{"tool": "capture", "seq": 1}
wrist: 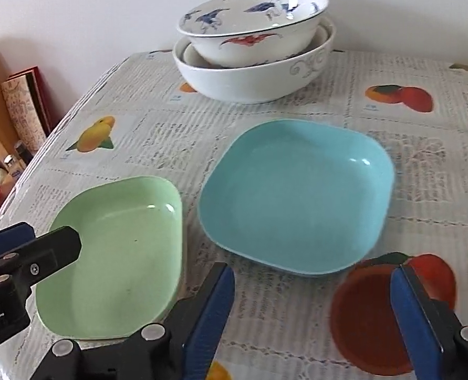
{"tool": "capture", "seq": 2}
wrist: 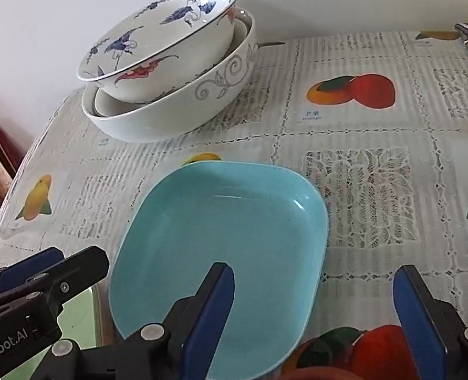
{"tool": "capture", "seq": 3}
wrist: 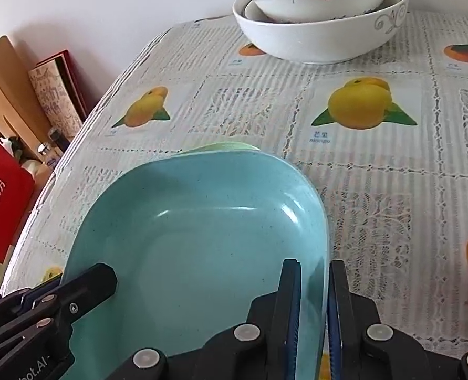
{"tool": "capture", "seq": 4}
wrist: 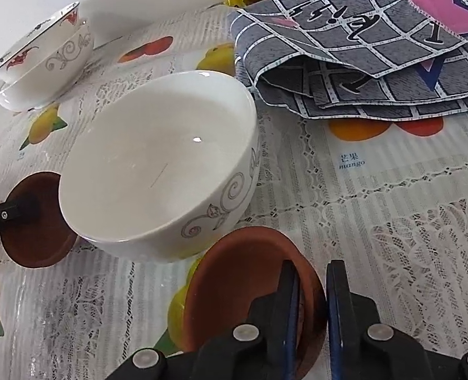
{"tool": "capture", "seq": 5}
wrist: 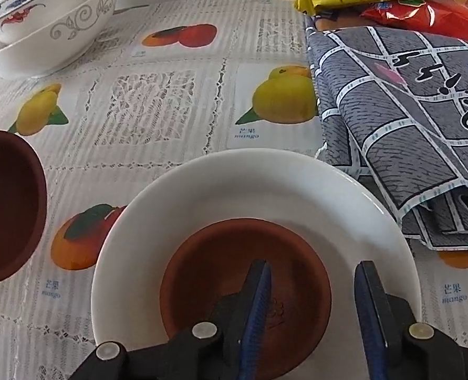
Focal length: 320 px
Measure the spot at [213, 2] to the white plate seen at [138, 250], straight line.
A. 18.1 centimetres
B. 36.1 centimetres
B. 36.1 centimetres

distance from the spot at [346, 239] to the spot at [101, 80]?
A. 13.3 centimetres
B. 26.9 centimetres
B. 26.9 centimetres

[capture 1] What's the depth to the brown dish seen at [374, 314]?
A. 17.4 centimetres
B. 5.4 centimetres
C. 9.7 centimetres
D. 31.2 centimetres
A. 17.4 centimetres

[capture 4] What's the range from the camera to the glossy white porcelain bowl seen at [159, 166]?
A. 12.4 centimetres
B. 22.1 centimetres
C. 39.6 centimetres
B. 22.1 centimetres

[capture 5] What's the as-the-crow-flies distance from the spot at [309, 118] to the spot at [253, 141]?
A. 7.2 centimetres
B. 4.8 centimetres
B. 4.8 centimetres

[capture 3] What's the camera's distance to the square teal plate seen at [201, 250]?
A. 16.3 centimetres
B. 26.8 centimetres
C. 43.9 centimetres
A. 16.3 centimetres

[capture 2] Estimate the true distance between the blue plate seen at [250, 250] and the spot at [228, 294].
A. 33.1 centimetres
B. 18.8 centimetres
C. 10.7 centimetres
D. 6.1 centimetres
C. 10.7 centimetres

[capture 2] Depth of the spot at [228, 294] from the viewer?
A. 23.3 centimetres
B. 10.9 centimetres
B. 10.9 centimetres

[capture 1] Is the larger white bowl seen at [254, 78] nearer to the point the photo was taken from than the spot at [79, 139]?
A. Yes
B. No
A. Yes

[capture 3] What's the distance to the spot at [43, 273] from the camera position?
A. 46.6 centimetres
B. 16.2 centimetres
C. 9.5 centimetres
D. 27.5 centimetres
D. 27.5 centimetres

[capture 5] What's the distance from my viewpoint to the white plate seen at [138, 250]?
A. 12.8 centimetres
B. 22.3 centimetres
A. 12.8 centimetres

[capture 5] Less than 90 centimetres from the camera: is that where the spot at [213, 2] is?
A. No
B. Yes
B. Yes

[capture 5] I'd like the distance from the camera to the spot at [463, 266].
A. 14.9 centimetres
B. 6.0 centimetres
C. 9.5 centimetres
A. 14.9 centimetres

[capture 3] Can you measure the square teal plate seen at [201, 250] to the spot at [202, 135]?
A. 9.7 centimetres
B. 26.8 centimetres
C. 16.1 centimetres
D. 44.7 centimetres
C. 16.1 centimetres

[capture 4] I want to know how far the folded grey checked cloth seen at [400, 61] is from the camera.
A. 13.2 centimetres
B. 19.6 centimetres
B. 19.6 centimetres

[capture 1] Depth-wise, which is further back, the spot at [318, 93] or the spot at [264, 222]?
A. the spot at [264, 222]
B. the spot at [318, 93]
B. the spot at [318, 93]

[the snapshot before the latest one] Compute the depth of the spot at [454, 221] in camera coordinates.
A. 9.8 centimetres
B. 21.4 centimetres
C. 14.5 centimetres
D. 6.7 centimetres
C. 14.5 centimetres

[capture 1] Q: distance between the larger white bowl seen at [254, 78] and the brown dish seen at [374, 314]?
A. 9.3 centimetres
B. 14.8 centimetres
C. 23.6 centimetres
C. 23.6 centimetres

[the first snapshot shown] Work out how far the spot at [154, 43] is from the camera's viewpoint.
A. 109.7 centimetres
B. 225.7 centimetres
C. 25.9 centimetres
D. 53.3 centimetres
D. 53.3 centimetres

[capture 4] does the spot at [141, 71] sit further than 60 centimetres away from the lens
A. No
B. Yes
A. No

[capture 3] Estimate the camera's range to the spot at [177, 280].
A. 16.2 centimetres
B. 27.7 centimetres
A. 16.2 centimetres

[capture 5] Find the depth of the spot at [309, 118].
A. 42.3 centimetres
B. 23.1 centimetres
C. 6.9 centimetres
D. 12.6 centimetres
B. 23.1 centimetres

